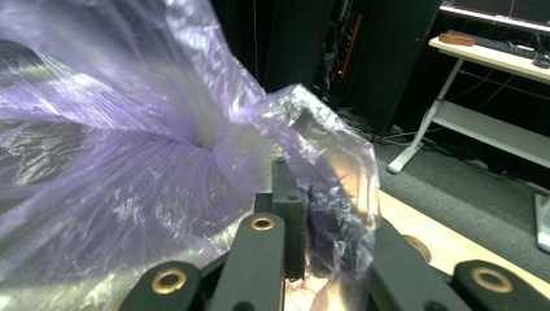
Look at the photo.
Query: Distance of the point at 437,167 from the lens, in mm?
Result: 1749 mm
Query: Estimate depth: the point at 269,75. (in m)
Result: 1.660 m
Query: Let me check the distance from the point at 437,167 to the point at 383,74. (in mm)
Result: 677 mm
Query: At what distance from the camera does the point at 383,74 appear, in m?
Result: 1.660 m
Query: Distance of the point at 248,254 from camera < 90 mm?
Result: Yes
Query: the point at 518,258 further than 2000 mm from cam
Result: No
